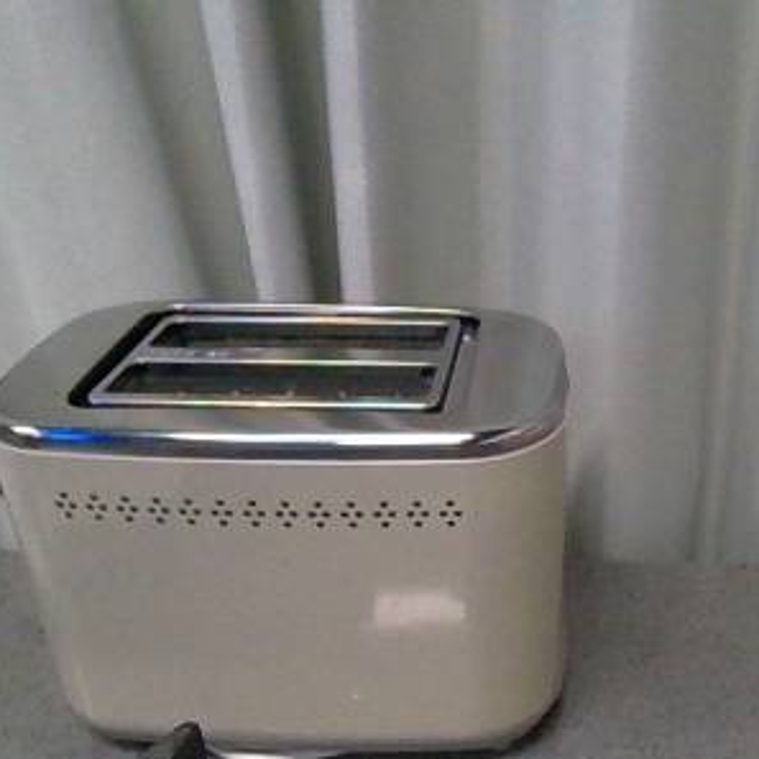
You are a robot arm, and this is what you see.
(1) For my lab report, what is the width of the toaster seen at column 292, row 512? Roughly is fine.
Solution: Around 24 cm.
